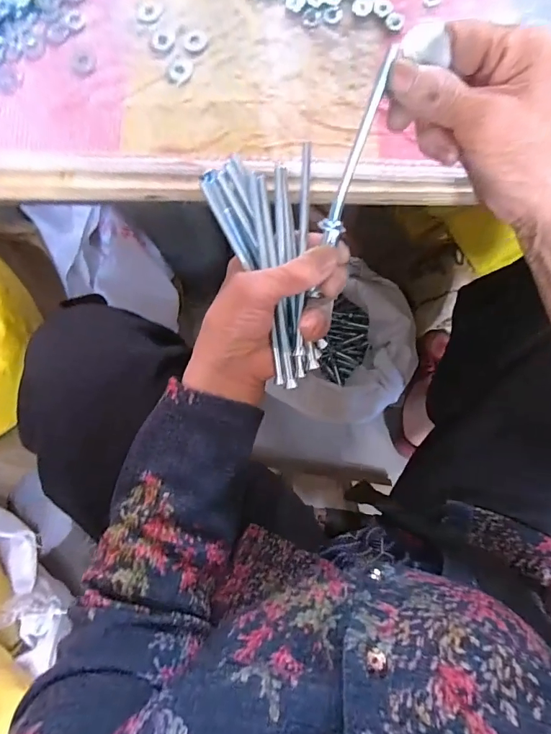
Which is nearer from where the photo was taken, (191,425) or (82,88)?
(191,425)

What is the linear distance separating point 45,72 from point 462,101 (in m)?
0.326

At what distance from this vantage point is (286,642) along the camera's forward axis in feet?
0.815

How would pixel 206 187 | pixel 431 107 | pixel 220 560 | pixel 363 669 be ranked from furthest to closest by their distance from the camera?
pixel 220 560
pixel 206 187
pixel 431 107
pixel 363 669

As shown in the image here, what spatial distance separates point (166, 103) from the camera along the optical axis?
33.9cm

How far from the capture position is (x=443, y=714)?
198mm

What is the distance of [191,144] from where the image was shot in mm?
335

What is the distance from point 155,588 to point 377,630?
0.152m

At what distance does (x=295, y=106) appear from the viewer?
337 millimetres

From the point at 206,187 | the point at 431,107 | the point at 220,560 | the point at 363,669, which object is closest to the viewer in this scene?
the point at 363,669

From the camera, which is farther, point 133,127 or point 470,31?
point 133,127

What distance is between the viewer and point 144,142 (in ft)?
1.099

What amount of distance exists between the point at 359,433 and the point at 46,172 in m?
0.626

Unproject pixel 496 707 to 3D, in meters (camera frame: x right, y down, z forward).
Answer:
(0.105, 0.162, 0.200)

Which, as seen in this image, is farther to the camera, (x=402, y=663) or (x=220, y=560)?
(x=220, y=560)

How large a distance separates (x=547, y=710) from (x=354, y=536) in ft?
0.660

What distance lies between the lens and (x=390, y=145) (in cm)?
33.4

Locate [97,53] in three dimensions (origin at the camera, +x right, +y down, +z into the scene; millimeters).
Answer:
(-144, -255, 348)

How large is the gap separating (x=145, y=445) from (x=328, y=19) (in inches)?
14.47

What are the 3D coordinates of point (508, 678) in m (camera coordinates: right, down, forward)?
(0.114, 0.152, 0.205)

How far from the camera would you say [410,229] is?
2.577ft

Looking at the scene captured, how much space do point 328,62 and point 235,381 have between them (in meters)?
0.268

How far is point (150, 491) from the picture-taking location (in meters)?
0.302
